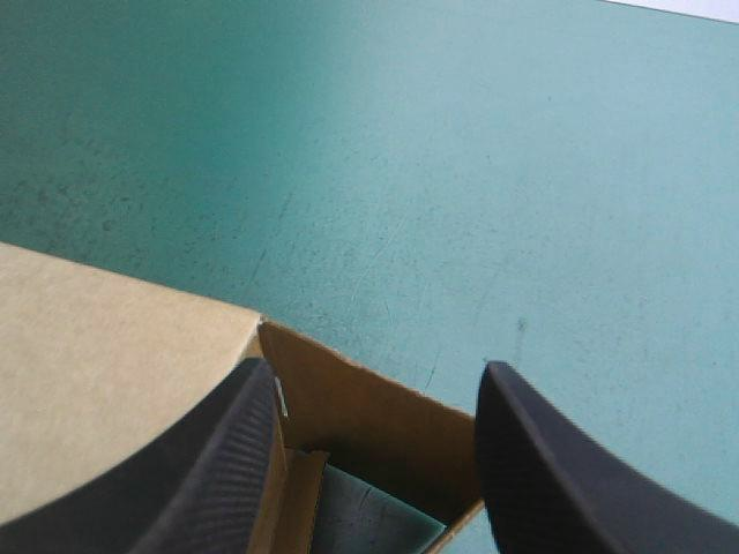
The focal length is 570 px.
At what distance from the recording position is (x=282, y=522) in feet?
1.090

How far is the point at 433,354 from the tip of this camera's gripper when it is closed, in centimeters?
27.7

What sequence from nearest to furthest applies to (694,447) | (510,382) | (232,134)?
(510,382) → (694,447) → (232,134)

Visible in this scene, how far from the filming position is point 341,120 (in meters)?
0.480

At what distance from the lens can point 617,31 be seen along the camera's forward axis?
0.541m

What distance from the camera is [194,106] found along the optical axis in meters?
0.480

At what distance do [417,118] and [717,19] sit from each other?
1.068 feet

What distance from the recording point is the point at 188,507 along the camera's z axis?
0.070 metres

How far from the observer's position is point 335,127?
1.561 feet

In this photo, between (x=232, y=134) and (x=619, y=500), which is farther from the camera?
(x=232, y=134)

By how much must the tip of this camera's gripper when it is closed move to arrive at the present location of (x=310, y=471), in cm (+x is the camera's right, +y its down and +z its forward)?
(-3.6, 10.0, 22.1)

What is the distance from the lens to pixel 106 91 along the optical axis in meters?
0.481

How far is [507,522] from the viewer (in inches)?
3.92

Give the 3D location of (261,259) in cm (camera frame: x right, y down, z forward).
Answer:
(-7.8, 0.7, 41.9)

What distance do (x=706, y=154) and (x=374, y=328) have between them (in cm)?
31.9

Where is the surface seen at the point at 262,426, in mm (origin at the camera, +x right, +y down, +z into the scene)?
(-20, 34, 110)

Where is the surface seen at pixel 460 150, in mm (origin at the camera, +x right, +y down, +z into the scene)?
(76, -82, 472)

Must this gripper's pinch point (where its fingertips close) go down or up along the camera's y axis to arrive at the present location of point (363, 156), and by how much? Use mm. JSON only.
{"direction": "up", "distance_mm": 109}

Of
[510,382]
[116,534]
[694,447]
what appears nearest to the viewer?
[116,534]

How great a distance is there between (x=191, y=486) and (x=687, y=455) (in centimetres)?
38.9

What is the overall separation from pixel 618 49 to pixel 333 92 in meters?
0.269

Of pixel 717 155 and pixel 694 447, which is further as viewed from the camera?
pixel 717 155

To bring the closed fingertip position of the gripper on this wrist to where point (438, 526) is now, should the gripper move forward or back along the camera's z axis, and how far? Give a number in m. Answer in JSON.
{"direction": "forward", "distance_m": 0.222}

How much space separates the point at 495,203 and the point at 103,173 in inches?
12.07

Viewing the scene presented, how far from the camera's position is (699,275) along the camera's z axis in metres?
0.429

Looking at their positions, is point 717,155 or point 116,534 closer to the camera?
point 116,534

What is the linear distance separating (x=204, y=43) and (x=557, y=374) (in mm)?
403
